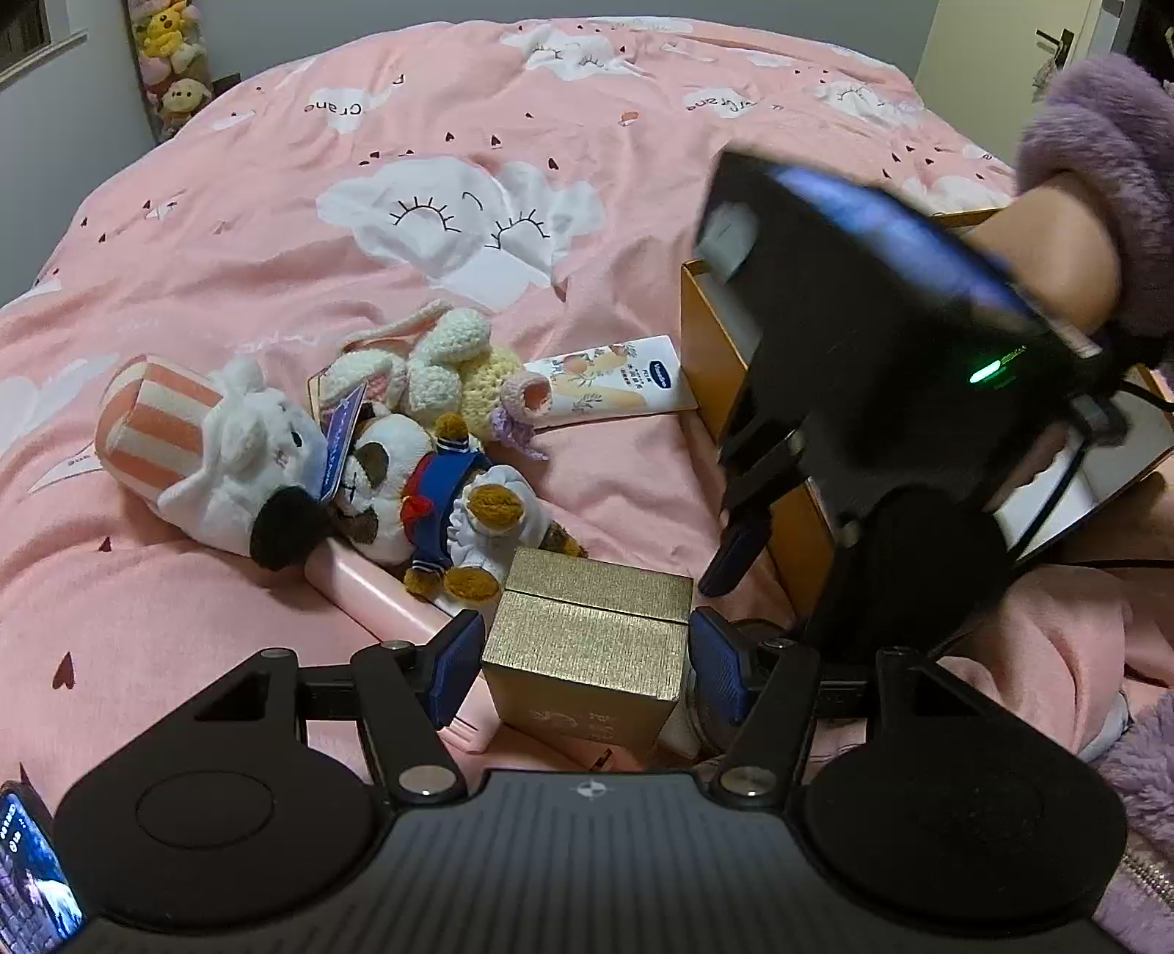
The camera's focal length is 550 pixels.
Does the width of the gold box at (585,650) fall short of 4cm? (Y/N)
N.
To be placed on the striped hat, does the pink case at (365,591) have to go down or up in the frame?
Up.
Judging by the image, which way, down or up, should the striped hat go to reach the gold box at (585,650)?
Down.
Relative to the striped hat, is the pink case at (365,591) closer to or farther from the camera?
Farther.
Quick one: is the gold box at (585,650) farther from the lens than the pink case at (365,591), or closer?
Closer.
Which way, left or right, should the pink case at (365,591) be dragged across the image to reach the striped hat?
Left.
In the photo, does the pink case at (365,591) lie right or left of the gold box at (585,650)?
Left.
